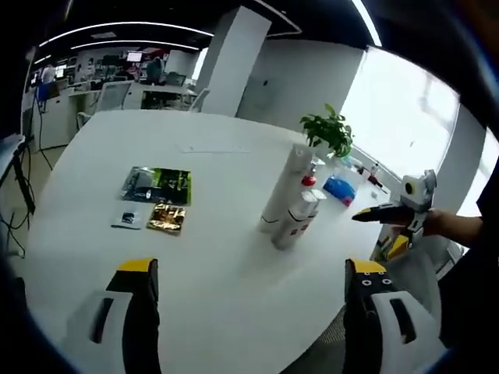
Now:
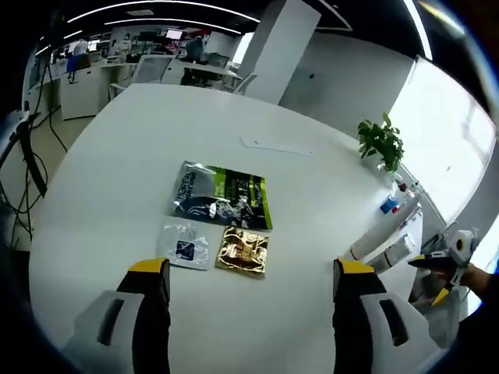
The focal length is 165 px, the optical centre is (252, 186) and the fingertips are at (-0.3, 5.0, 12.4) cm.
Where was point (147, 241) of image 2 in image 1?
[105, 216]
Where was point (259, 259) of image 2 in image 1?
[177, 221]
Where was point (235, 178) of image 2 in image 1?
[168, 173]
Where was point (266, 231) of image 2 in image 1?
[185, 205]
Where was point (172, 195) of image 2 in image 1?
[123, 187]
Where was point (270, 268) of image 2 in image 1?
[188, 227]
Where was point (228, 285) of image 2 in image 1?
[154, 238]
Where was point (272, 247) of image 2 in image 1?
[190, 215]
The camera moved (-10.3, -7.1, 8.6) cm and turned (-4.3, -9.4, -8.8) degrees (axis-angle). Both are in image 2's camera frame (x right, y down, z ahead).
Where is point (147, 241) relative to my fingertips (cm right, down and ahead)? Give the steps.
Match in image 1: (105, 216)
Lens distortion: too large to triangulate
Depth ≈ 16.4 cm
Right of the camera ≈ -12.8 cm
Down from the camera ≈ 6.7 cm
Offset = (right, down, depth) - fingertips = (-12.8, 6.7, 16.4) - (-0.3, 5.0, 12.4) = (-12.5, 1.7, 4.0) cm
Is that point where the fingertips would close? no
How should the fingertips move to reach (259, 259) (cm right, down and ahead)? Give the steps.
Match in image 1: (177, 221)
Lens distortion: small
With the camera's turn undone = (177, 221) rotated by (4.3, 9.4, 8.8) degrees = (205, 198)
Parallax in y = 198 - 259 = -61 px
Pixels from centre = 198 - 186 = 12 px
Depth = (focal length × move down - pixels from centre × move ahead) / parallax = (165 × (-7.1) - 12 × 8.6) / (-61) = (-1171.5 - 103.2) / (-61) = -1274.7 / (-61) = 20.9 cm
Right of the camera ≈ 0.9 cm
Down from the camera ≈ 9.8 cm
Offset = (right, down, depth) - fingertips = (0.9, 9.8, 20.9) - (-0.3, 5.0, 12.4) = (1.2, 4.8, 8.5) cm
Is that point where the fingertips would close? no
